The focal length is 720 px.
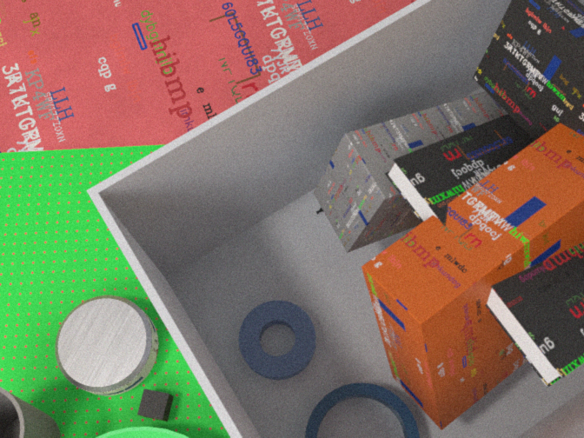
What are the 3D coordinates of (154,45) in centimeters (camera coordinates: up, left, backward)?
(18.5, 14.7, -77.0)

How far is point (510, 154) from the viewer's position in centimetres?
54.4

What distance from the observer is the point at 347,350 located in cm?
64.7

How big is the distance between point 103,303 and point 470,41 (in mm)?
393

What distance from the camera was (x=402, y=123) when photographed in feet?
1.838

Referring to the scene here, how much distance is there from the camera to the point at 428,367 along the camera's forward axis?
0.488 metres

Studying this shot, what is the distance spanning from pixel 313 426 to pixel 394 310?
0.572 ft

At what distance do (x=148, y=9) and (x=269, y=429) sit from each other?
46.2cm

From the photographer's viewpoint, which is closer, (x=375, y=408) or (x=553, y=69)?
(x=553, y=69)

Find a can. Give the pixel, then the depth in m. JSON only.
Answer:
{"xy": [106, 345], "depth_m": 0.625}

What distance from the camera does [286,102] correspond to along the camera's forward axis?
1.699ft

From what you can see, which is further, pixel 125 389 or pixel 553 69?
pixel 125 389

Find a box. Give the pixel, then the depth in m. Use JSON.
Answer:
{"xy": [480, 253], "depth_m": 0.468}

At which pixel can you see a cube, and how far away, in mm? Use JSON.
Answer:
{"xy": [155, 405], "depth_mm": 618}

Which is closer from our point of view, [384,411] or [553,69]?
[553,69]

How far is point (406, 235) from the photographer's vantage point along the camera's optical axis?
1.610 ft

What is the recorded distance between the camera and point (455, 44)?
60.5cm

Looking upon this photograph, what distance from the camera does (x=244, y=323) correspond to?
2.099 feet

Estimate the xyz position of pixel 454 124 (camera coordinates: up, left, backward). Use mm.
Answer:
(75, -129, -573)

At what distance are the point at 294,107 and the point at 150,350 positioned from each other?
0.252 m
